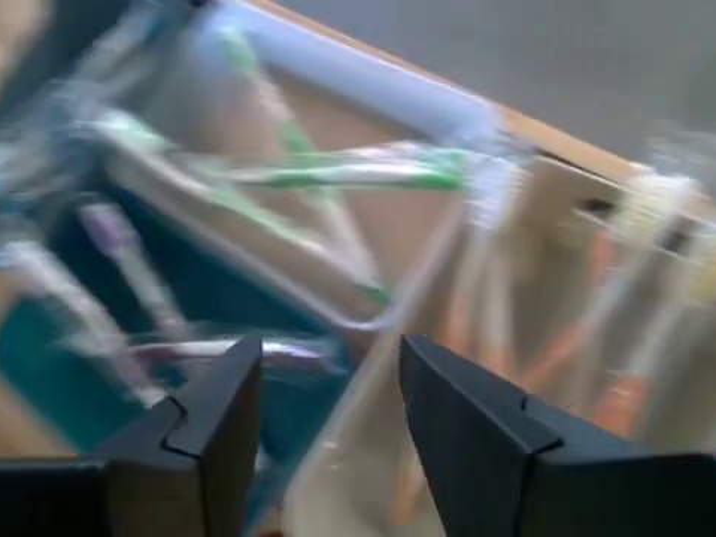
Left/right offset of the toothbrush near (706, 276) with respect to the end effector? Reply in plain English.
My estimate is 13.7 centimeters right.
If the gripper moves 3 centimeters in the direction it points, is it still short of the toothbrush near (706, 276), or not? Reply YES or NO.
YES
